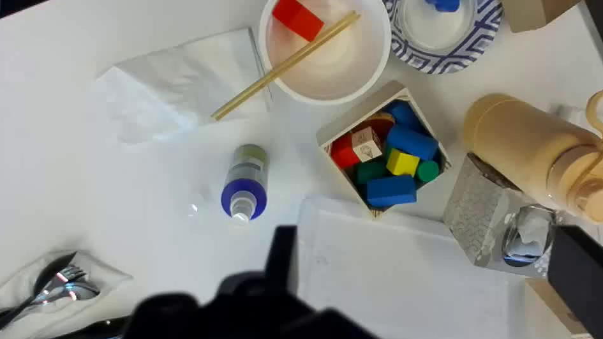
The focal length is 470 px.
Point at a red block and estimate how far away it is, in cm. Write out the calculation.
Pixel: (298, 17)
Endpoints: (277, 3), (318, 33)
Size in pixels = sqrt((318 - 277)**2 + (33 - 3)**2) = 51 px
Actual size ~ 6.0 cm
Depth = focal length * actual size / size in pixels = 470 * 6.0 / 51 = 55.3 cm
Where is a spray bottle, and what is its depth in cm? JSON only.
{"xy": [245, 182], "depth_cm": 51.4}
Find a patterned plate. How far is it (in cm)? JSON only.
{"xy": [404, 29], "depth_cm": 59.6}
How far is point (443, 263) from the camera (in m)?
0.702
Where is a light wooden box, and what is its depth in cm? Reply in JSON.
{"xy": [359, 110], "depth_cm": 61.5}
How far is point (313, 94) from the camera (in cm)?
57.5
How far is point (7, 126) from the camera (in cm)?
59.1
